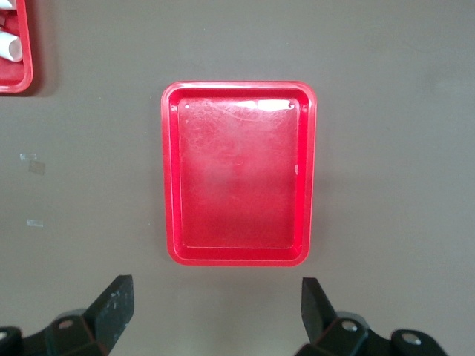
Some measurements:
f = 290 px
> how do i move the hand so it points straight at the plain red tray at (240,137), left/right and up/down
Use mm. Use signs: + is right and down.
[+16, -93]
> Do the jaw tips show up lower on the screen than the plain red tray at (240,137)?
yes
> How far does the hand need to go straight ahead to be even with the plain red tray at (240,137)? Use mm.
377
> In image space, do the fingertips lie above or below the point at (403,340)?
above
